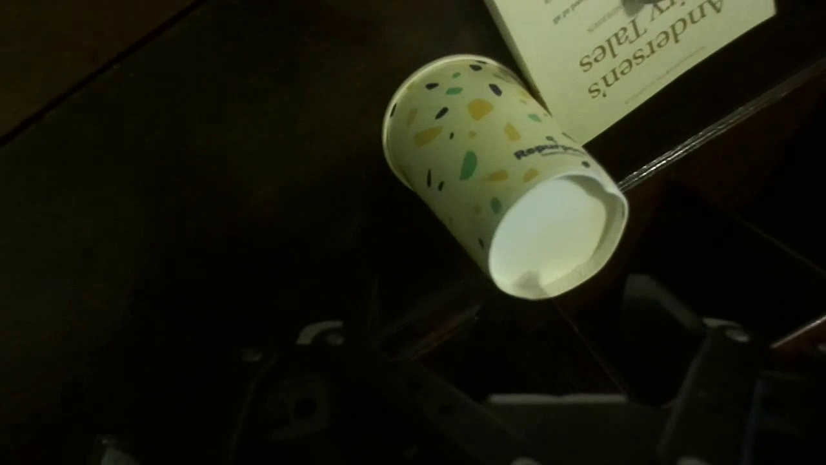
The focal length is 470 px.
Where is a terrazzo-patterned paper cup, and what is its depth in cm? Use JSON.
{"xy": [529, 202], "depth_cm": 17.4}
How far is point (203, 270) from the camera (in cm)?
27.5
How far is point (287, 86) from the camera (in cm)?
23.1
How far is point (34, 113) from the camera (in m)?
0.207
